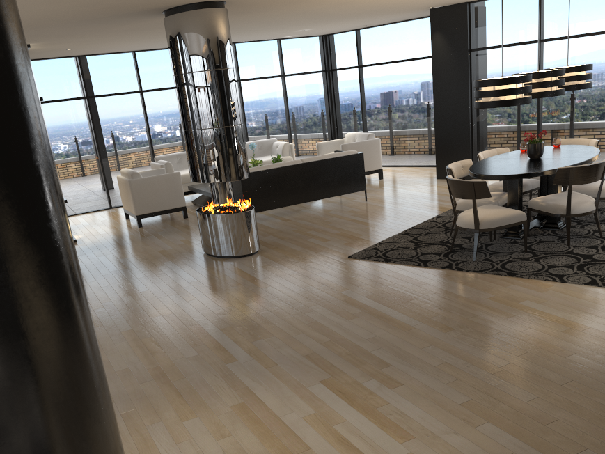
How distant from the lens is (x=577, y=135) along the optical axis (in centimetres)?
934

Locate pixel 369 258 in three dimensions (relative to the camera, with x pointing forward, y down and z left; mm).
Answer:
(6512, 337, -708)

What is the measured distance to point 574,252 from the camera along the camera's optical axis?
5927 mm

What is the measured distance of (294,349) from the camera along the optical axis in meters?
4.46

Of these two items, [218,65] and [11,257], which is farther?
[218,65]

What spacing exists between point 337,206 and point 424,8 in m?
3.44

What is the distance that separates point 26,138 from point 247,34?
377 inches

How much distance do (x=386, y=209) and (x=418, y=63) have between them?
174 inches

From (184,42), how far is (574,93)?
5778 mm

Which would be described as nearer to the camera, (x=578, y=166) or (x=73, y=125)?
(x=578, y=166)

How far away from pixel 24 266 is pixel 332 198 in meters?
8.39

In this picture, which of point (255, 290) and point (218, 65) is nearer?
point (255, 290)

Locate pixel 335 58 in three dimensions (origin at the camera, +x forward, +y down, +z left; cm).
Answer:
(1338, -350, -70)

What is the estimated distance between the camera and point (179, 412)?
3715mm

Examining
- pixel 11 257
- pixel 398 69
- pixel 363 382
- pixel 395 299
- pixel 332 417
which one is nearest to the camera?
pixel 11 257

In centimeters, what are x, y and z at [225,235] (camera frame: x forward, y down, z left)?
(715, 10, 89)

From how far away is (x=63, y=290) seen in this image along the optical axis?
82.1 inches

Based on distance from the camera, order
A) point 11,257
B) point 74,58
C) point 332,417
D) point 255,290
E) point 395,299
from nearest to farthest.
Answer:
point 11,257
point 332,417
point 395,299
point 255,290
point 74,58

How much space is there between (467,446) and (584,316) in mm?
1945

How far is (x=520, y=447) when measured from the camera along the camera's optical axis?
2.98m

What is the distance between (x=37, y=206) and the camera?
2.01 metres

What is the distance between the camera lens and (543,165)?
21.2ft

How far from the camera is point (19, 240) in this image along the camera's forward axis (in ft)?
6.46
